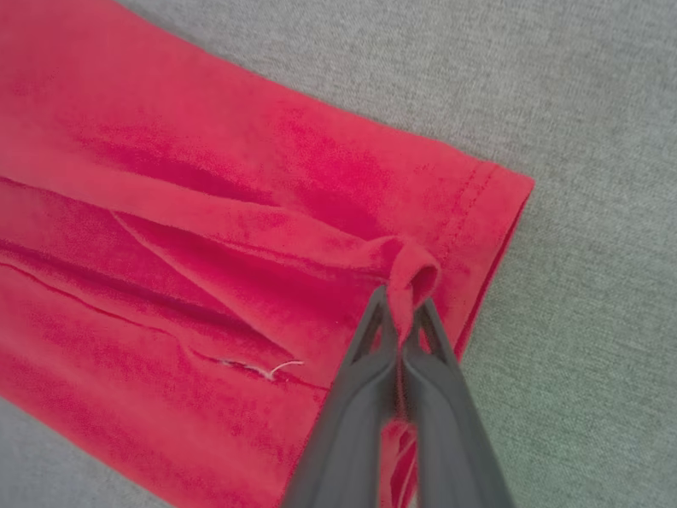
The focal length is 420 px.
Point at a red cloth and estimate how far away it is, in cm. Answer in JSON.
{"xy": [105, 174], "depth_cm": 15.0}
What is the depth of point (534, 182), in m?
0.139
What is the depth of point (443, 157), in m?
0.134
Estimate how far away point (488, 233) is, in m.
0.127
